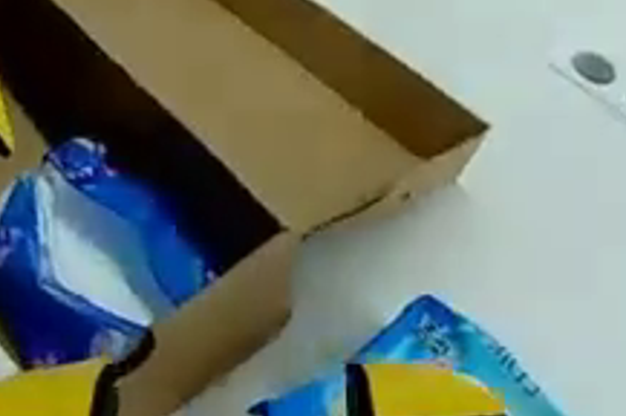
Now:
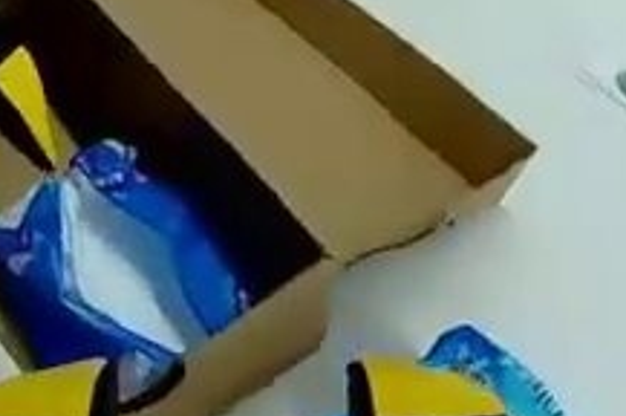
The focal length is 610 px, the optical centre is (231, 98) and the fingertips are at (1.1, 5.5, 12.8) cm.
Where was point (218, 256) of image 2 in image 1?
[185, 240]
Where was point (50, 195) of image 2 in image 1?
[26, 192]
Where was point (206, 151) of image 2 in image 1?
[172, 144]
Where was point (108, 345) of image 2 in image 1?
[83, 324]
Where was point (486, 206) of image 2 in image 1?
[442, 182]
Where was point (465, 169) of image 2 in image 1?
[416, 146]
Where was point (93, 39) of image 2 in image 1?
[62, 45]
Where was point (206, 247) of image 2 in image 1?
[173, 232]
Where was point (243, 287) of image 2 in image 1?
[210, 267]
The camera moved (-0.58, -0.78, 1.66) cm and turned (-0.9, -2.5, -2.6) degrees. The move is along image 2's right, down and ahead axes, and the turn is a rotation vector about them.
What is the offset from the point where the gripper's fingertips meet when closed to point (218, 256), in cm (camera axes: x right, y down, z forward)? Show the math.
Match in image 1: (185, 240)
Lens distortion: small
With the camera's turn undone = (185, 240) rotated by (0.9, 2.5, 2.6) degrees = (206, 228)
Parallax in y = 228 - 256 = -28 px
Pixels from centre = 228 - 98 = 130 px
Depth = (focal length · move down - pixels from centre · move ahead) / parallax = (610 · (-0.78) - 130 · 1.66) / (-28) = (-475.8 - 215.8) / (-28) = -691.6 / (-28) = 24.7 cm
Right of the camera ≈ -0.5 cm
Down from the camera ≈ 6.6 cm
From the fingertips = (right, down, depth) - fingertips = (-0.5, 6.6, 24.7) - (1.1, 5.5, 12.8) = (-1.6, 1.1, 11.9) cm
Between the fingers? no
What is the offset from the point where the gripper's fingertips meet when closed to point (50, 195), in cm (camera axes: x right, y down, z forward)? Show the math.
Match in image 1: (26, 192)
Lens distortion: small
With the camera's turn undone = (26, 192) rotated by (0.9, 2.5, 2.6) degrees = (52, 172)
Parallax in y = 172 - 195 = -23 px
Pixels from centre = 172 - 98 = 74 px
Depth = (focal length · move down - pixels from centre · move ahead) / parallax = (610 · (-0.78) - 74 · 1.66) / (-23) = (-475.8 - 122.84) / (-23) = -598.64 / (-23) = 26.0 cm
Right of the camera ≈ -8.0 cm
Down from the camera ≈ 4.3 cm
From the fingertips = (right, down, depth) - fingertips = (-8.0, 4.3, 26.0) - (1.1, 5.5, 12.8) = (-9.1, -1.2, 13.2) cm
Between the fingers? no
